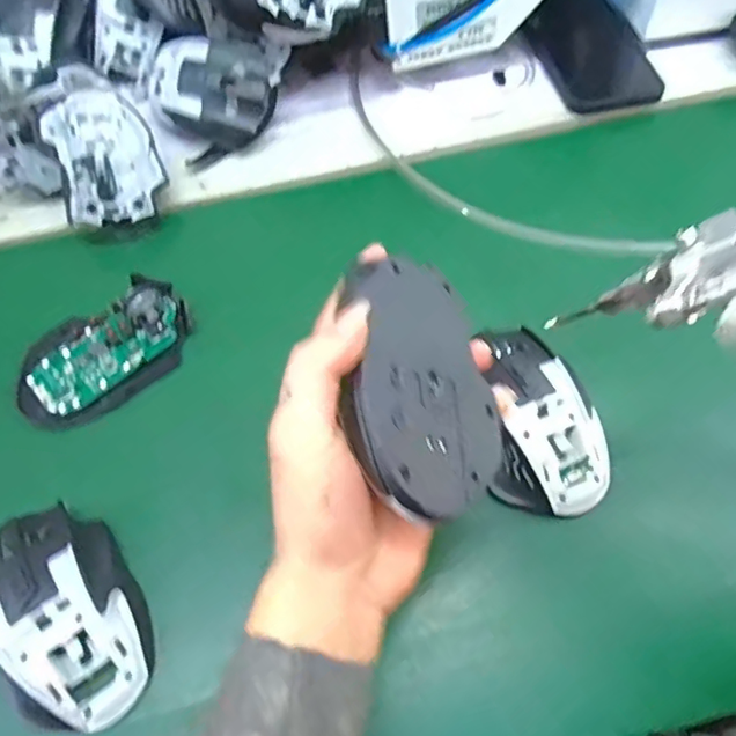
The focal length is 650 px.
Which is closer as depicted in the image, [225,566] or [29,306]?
[225,566]

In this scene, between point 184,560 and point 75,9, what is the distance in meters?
0.420

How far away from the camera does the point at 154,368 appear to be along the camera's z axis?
1.368 feet

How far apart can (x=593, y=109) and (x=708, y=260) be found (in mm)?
359

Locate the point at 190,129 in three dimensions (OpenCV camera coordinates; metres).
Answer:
(-0.133, -0.178, 0.488)

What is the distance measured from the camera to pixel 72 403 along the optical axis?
0.401 m

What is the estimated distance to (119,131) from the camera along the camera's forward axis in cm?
48.8

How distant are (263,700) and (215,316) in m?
0.266

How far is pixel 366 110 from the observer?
0.520 metres

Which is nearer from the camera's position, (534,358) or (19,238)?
(534,358)

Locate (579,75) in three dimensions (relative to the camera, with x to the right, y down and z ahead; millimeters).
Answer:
(250, -346, 775)

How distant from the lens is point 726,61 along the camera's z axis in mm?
537

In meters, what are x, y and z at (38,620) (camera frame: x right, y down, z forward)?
(-0.159, 0.122, 0.317)

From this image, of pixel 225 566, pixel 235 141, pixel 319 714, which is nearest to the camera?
pixel 319 714

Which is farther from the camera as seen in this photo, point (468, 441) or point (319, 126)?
point (319, 126)

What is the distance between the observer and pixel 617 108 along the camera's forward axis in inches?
20.35

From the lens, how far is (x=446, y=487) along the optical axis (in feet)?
0.849

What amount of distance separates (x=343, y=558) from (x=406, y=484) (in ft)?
0.121

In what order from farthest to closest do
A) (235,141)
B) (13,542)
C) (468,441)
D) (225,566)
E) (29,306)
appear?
1. (235,141)
2. (29,306)
3. (225,566)
4. (13,542)
5. (468,441)

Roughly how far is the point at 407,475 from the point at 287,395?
0.055 m

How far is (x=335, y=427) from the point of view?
0.806 feet

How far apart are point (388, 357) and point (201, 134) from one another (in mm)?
314

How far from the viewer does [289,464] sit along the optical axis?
0.240 m
